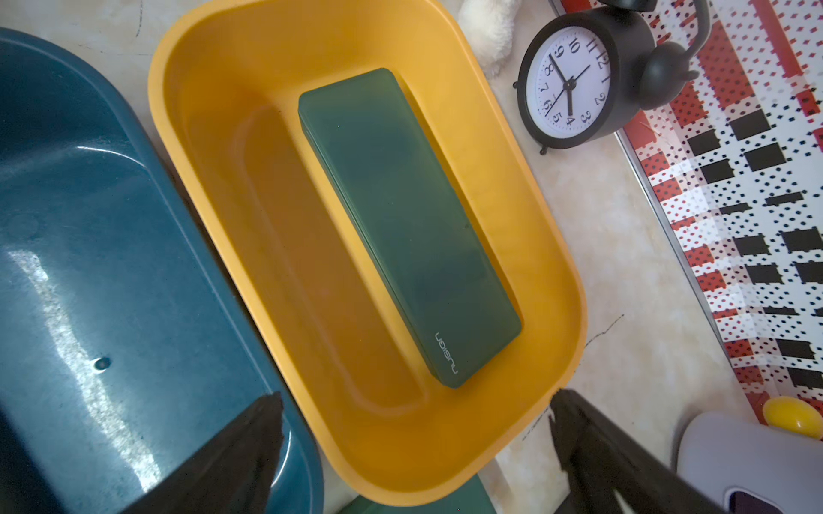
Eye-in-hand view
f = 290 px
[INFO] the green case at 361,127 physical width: 2.8 in
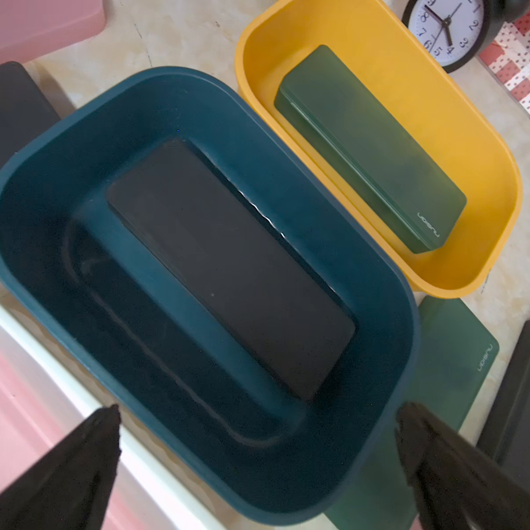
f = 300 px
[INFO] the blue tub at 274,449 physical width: 6.5 in
